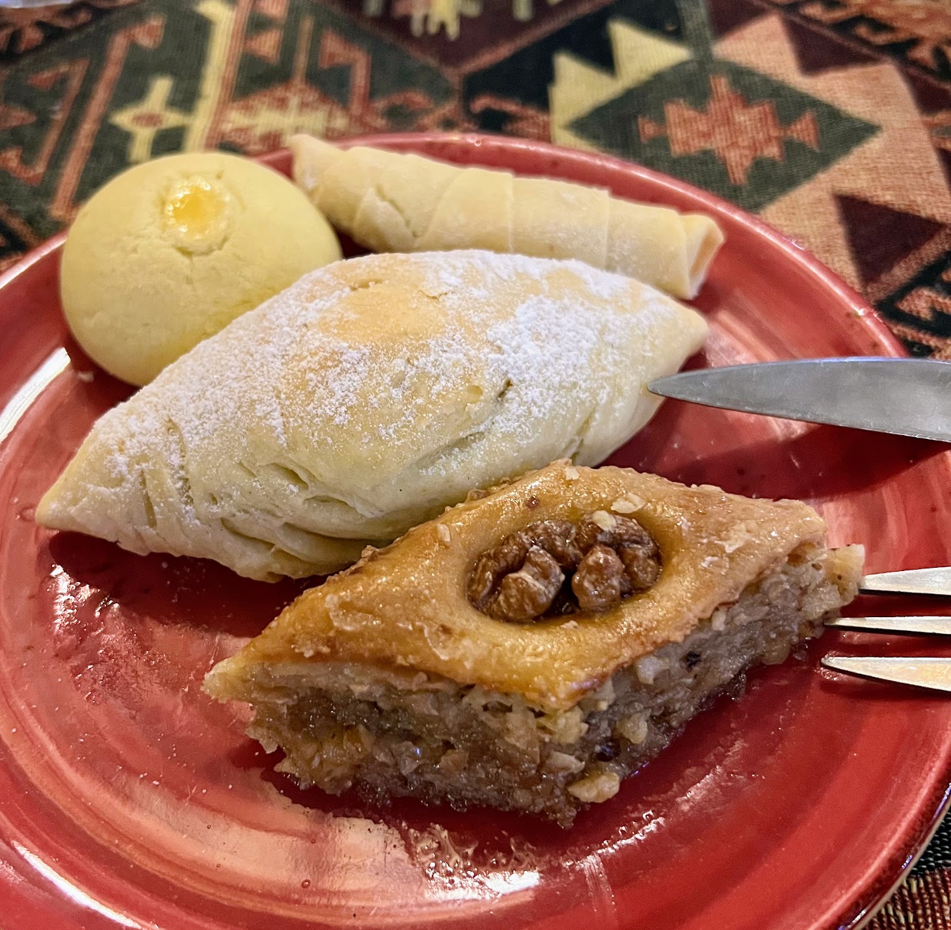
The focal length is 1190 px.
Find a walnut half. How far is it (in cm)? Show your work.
Position in the image: (565, 568)
Edge pixels: (468, 588), (656, 547)
Size in the image = √((656 − 468)² + (588 − 547)²) = 192 px
Real size ≈ 2.8 cm
Depth = focal length × real size ÷ size in the image = 1190 × 2.8 ÷ 192 = 17.4 cm
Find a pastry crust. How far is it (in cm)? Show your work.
Position in the image: (369, 408)
Edge pixels: (36, 518), (687, 308)
Size in the image = √((687 − 36)² + (518 − 308)²) = 684 px
Real size ≈ 11.0 cm
Depth = focal length × real size ÷ size in the image = 1190 × 11.0 ÷ 684 = 19.1 cm
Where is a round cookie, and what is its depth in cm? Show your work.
Position in the image: (183, 257)
Edge pixels: (66, 316), (304, 194)
Size in the image = √((304 − 66)² + (316 − 194)²) = 267 px
Real size ≈ 4.8 cm
Depth = focal length × real size ÷ size in the image = 1190 × 4.8 ÷ 267 = 21.4 cm
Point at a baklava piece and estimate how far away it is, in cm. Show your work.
Position in the image: (537, 638)
Edge pixels: (252, 724), (856, 547)
Size in the image = √((856 − 252)² + (724 − 547)²) = 629 px
Real size ≈ 9.1 cm
Depth = focal length × real size ÷ size in the image = 1190 × 9.1 ÷ 629 = 17.2 cm
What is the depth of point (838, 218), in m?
0.27
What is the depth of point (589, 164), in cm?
24.5
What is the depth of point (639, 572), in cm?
17.2
